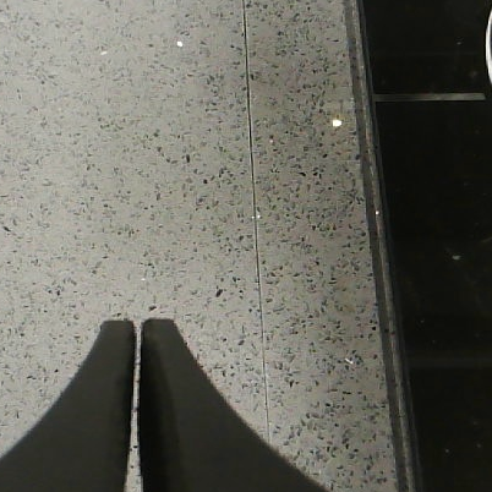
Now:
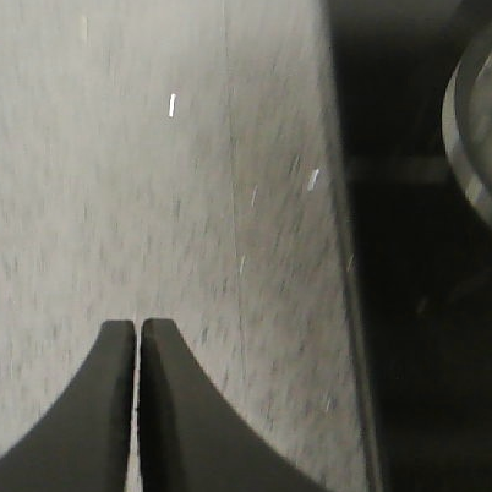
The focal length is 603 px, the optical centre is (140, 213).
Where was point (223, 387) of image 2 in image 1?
[237, 352]
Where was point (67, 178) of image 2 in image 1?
[67, 126]
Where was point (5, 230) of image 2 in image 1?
[1, 185]
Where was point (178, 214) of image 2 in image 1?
[188, 164]
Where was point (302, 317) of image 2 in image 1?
[325, 273]
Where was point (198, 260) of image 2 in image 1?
[211, 213]
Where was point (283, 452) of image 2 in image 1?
[304, 416]
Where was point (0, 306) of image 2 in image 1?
out of view
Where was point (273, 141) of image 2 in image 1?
[292, 80]
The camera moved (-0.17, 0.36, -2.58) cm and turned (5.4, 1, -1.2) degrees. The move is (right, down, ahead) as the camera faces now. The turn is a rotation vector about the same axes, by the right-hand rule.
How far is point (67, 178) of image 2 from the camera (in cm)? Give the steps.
In image 1: (67, 126)
Lens distortion: small
Corrected for the turn = (67, 126) rotated by (-5.4, -1, 1.2) degrees = (58, 182)
Shift in x = 58 − 67 = -9 px, too small to triangulate
Estimated depth ≈ 34.3 cm
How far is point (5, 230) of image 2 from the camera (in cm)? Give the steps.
In image 1: (1, 185)
Lens distortion: small
Corrected for the turn = (1, 185) rotated by (-5.4, -1, 1.2) degrees = (-10, 239)
Shift in x = -10 − 5 = -15 px
Pixels from centre = -10 − 140 = -150 px
Depth = (focal length × move right − pixels from centre × move ahead) / shift = (603 × (-0.17) − (-150) × (-2.58)) / (-15) = (-102.51 − 387) / (-15) = -489.51 / (-15) = 32.6 cm
